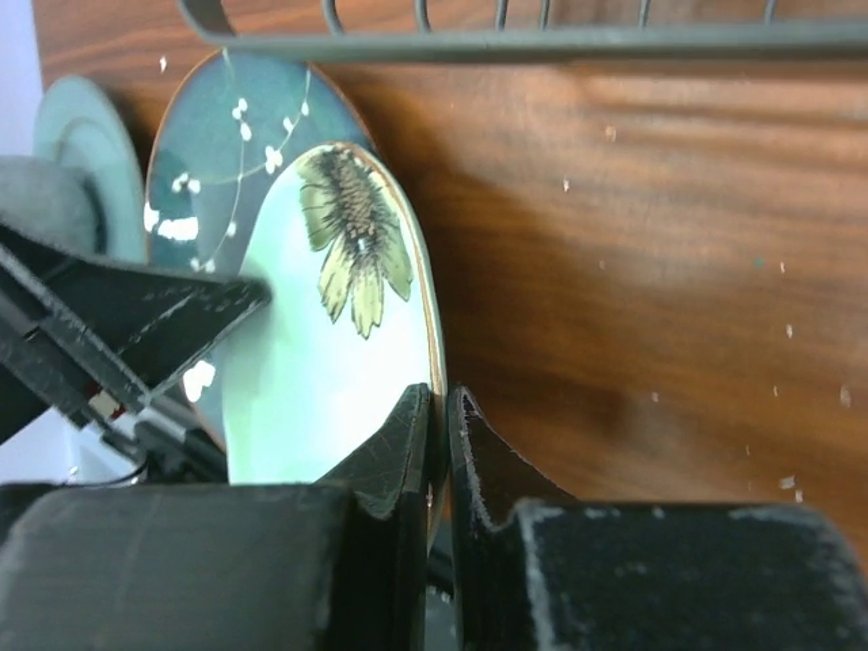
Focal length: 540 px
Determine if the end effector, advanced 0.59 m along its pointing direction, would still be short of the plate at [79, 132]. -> no
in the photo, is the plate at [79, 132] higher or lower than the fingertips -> higher
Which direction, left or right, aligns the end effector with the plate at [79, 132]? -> left
